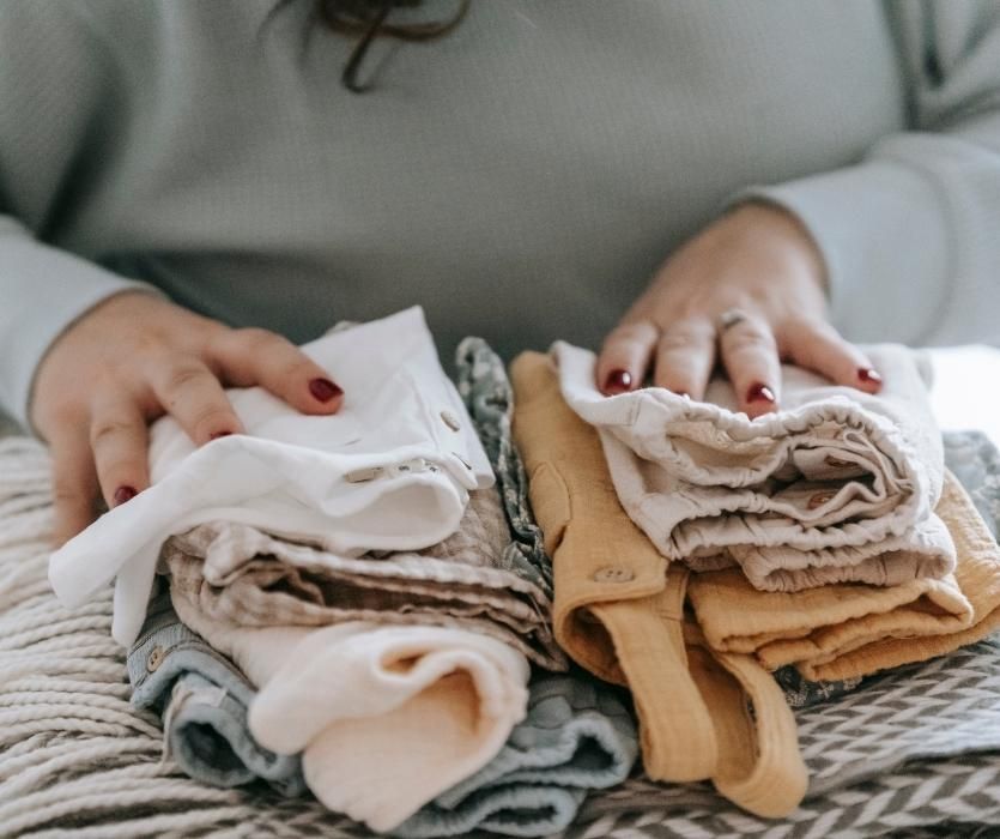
> Distance of the white garment at x=301, y=469 from the lens? Report lengths in inches.
about 24 inches
> what depth is pixel x=121, y=216 at
Report lengths in inches.
about 33 inches
> So how far away from us is pixel x=371, y=58 in this picture? Report lengths in inches.
about 32 inches
> Give the depth of pixel x=949, y=247 relative to the camera. Report lengths in inches.
about 33 inches
> How far back from the lens is pixel x=729, y=668? Report lengths in inches.
about 24 inches
